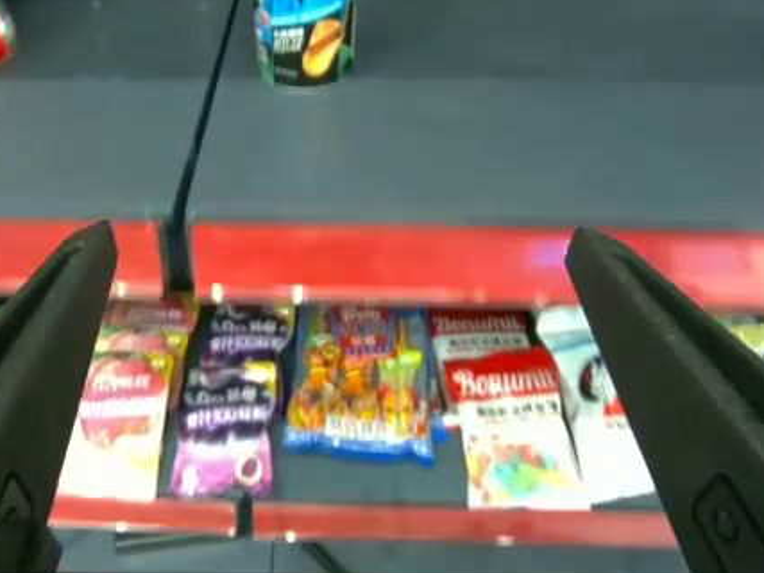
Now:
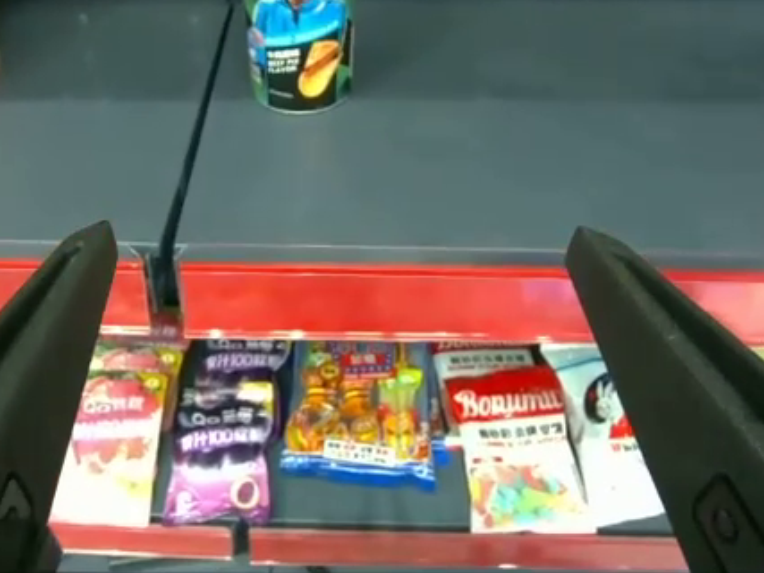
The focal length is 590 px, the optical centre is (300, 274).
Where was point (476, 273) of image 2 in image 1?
[470, 233]
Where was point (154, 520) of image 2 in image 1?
[161, 494]
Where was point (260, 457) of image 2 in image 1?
[263, 434]
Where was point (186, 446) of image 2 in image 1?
[192, 424]
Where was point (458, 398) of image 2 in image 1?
[457, 377]
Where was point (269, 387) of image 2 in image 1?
[272, 368]
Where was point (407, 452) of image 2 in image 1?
[406, 429]
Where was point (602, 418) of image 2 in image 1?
[595, 396]
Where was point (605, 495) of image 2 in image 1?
[599, 471]
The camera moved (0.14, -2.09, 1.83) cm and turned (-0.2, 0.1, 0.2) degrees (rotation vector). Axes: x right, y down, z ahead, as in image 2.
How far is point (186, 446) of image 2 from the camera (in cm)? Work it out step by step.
In image 1: (192, 424)
Lens distortion: small
Corrected for the turn = (192, 424) rotated by (0.2, -0.1, -0.2) degrees = (192, 422)
Disparity in y = 422 - 446 = -24 px
Pixels from centre = 422 - 274 = 148 px
Depth = (focal length * move down - pixels from centre * move ahead) / disparity = (590 * (-2.09) - 148 * 1.83) / (-24) = (-1233.1 - 270.84) / (-24) = -1503.94 / (-24) = 62.7 cm
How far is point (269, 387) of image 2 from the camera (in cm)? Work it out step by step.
In image 1: (272, 368)
Lens distortion: small
Corrected for the turn = (272, 368) rotated by (0.2, -0.1, -0.2) degrees = (271, 366)
Disparity in y = 366 - 387 = -21 px
Pixels from centre = 366 - 274 = 92 px
Depth = (focal length * move down - pixels from centre * move ahead) / disparity = (590 * (-2.09) - 92 * 1.83) / (-21) = (-1233.1 - 168.36) / (-21) = -1401.46 / (-21) = 66.7 cm
